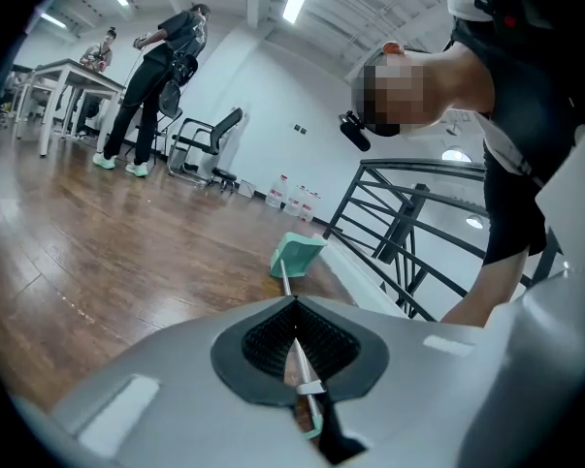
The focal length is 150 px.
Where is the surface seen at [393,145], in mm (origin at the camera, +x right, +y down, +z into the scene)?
(2174, -1877, 2458)

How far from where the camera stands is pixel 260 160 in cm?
217.1

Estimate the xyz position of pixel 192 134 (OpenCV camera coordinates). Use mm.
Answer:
(-1422, -1407, 1567)

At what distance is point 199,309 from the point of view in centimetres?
35.1

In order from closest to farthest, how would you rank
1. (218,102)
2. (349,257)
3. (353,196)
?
(349,257), (218,102), (353,196)

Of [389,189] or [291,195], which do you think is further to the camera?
[291,195]

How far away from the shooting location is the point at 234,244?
743mm

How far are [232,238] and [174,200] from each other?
0.537 meters

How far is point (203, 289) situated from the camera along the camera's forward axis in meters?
0.417

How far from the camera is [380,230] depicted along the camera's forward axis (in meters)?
3.004

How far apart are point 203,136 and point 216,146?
16.22 inches

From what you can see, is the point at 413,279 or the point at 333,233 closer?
the point at 333,233

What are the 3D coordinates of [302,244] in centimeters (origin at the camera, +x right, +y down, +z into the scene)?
(4.3, 4.7, 63.8)

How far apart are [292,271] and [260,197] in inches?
75.46

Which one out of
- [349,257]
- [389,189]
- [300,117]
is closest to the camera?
[389,189]

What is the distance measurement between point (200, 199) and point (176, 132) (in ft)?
5.077

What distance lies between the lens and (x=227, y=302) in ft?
1.392

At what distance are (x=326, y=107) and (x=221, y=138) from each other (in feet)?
6.042

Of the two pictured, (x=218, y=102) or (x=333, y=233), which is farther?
(x=218, y=102)

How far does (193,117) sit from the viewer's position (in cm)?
147.6

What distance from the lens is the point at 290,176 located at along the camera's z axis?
7.803 ft

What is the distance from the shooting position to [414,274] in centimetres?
214.4

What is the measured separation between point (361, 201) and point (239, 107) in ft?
6.820
